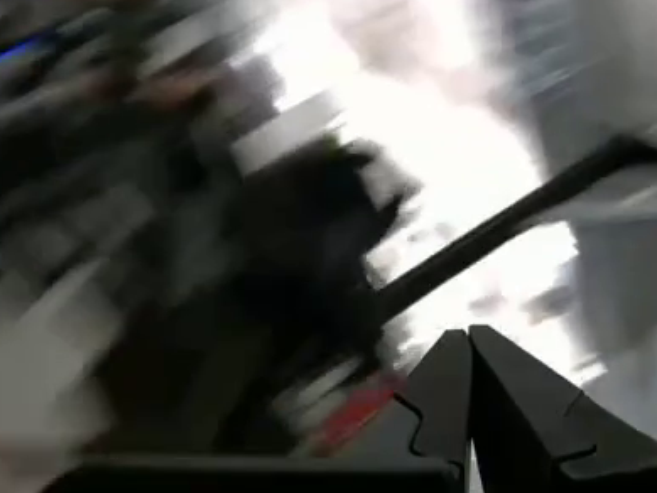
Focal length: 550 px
[INFO] camera range to the surface at <615, 53>: 2.57 metres
[INFO] nearer item, the surface at <602, 16> vs the surface at <566, 130>: the surface at <602, 16>
[INFO] the surface at <536, 10> z-depth: 2.48 metres
[INFO] camera depth of the surface at <566, 210>: 0.70 metres
[INFO] proximity winner the surface at <514, 382> vs the surface at <541, 59>: the surface at <514, 382>
[INFO] range the surface at <514, 382> to the surface at <566, 210>: 0.70 metres
